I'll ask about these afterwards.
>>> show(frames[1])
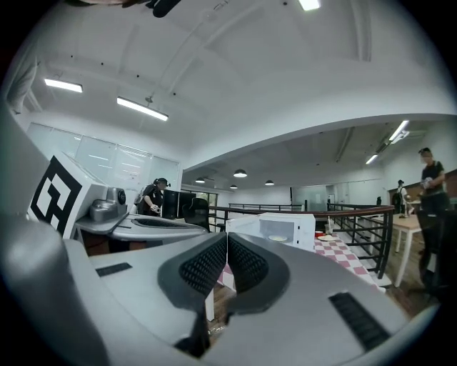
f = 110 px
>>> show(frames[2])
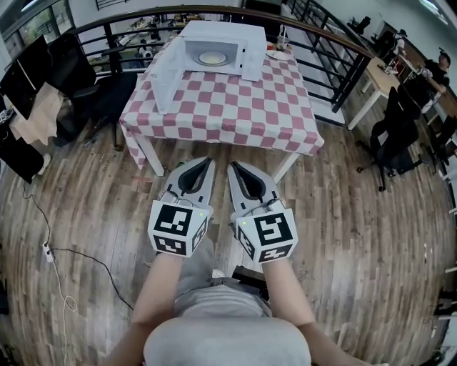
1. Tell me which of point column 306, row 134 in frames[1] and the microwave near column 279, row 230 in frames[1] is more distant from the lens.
point column 306, row 134 in frames[1]
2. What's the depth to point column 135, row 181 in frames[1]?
~2.45 m
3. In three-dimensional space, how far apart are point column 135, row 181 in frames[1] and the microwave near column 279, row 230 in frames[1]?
~3.51 m
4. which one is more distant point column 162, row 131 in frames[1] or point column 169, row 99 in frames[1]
point column 162, row 131 in frames[1]
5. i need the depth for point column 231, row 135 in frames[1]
~2.34 m
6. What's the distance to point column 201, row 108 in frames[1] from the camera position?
~2.79 m
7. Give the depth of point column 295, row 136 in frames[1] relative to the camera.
~1.52 m
